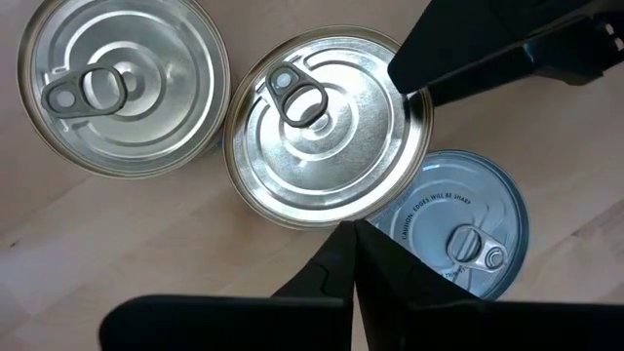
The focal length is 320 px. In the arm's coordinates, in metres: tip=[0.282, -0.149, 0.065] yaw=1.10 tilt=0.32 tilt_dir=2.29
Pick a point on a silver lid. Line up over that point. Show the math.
Silver lid: pixel (124, 68)
Spot straight below the gripper: (317, 205)
Error right in the image ≈ -0.091 m
Error up in the image ≈ 0.068 m
Image right, in the arm's axes = (cos(yaw), sin(yaw)) = (cos(1.10), sin(1.10)) = (0.454, 0.891)
Image up, in the arm's axes = (-sin(yaw), cos(yaw)) = (-0.891, 0.454)
Move = error right × image right + error up × image up = -0.091 × (0.454, 0.891) + 0.068 × (-0.891, 0.454) = (-0.102, -0.050) m
Goal = tip + move = (0.282, -0.149) + (-0.102, -0.050) = (0.180, -0.199) m
Length of the move = √((-0.102)² + (-0.050)²) = 0.114 m
Lined up before the move (within 0.02 m)? 0.114 ≥ 0.02, so no
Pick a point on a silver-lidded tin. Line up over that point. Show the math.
Silver-lidded tin: pixel (455, 219)
Spot straight below the gripper: (317, 205)
Error right in the image ≈ 0.072 m
Error up in the image ≈ -0.006 m
Image right, in the arm's axes = (cos(yaw), sin(yaw)) = (cos(1.10), sin(1.10)) = (0.454, 0.891)
Image up, in the arm's axes = (-sin(yaw), cos(yaw)) = (-0.891, 0.454)
Move = error right × image right + error up × image up = 0.072 × (0.454, 0.891) + (-0.006) × (-0.891, 0.454) = (0.038, 0.061) m
Goal = tip + move = (0.282, -0.149) + (0.038, 0.061) = (0.320, -0.088) m
Length of the move = √(0.038² + 0.061²) = 0.072 m
Lined up before the move (within 0.02 m)? 0.072 ≥ 0.02, so no
